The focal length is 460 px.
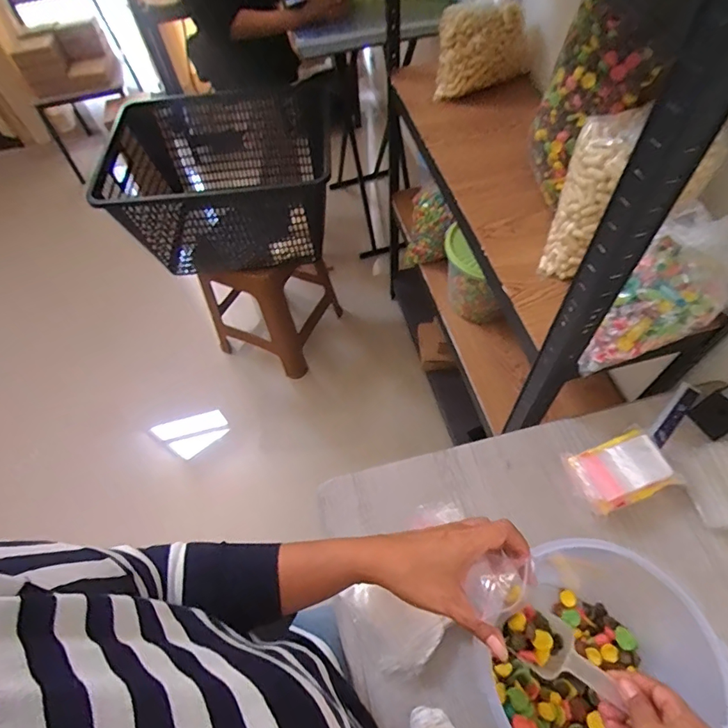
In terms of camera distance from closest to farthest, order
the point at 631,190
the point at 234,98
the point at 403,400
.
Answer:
the point at 631,190
the point at 234,98
the point at 403,400

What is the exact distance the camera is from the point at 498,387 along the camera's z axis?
3.627 ft

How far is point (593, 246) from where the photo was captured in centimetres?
49.3

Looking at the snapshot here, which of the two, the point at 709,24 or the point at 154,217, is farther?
the point at 154,217

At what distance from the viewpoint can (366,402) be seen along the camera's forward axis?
6.721 feet

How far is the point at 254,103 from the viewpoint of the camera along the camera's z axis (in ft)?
4.219

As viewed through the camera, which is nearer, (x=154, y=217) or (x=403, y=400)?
(x=154, y=217)

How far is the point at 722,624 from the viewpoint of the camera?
56.8 centimetres

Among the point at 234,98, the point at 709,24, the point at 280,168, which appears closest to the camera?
the point at 709,24

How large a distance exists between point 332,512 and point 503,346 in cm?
62.6

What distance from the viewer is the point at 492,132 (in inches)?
39.40

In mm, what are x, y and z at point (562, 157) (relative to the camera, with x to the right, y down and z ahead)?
(321, -335, 741)

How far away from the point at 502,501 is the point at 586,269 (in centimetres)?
33.5

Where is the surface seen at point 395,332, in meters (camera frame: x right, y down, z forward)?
(0.125, -0.127, 1.841)

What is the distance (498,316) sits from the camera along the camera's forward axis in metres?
1.081

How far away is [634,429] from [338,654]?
523mm

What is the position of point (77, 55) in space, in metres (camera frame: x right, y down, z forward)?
(-1.267, -1.363, 2.024)

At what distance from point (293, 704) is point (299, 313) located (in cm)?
132.4

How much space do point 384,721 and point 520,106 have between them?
115.6 cm

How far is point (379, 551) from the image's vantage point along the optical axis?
0.395 meters

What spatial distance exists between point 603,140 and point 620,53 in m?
0.112

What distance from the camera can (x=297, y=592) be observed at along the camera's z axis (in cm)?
39.7

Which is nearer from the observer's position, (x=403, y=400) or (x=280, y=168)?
(x=280, y=168)
